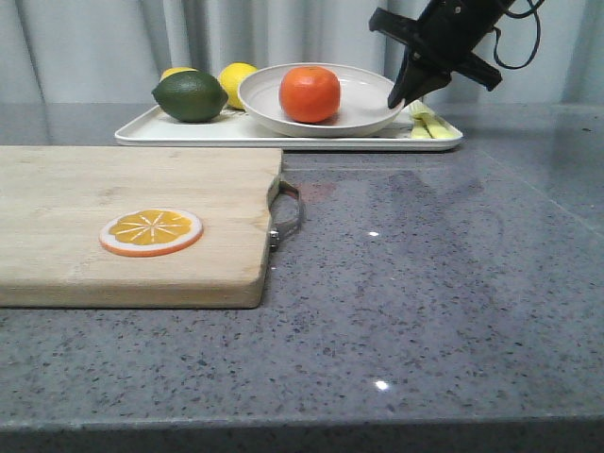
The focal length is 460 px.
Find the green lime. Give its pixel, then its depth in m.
(181, 97), 0.572 m
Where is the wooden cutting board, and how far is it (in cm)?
(154, 247), 24.7 cm
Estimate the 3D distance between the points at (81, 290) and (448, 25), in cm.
41.7
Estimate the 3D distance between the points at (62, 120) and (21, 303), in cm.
63.2
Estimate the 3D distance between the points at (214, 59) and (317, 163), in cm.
36.5
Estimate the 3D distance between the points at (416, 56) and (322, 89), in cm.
10.5
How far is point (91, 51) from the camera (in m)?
0.720
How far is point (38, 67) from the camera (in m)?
0.739
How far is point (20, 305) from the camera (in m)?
0.230
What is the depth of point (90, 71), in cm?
73.7
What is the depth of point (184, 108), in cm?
57.6
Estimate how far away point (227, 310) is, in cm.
23.0
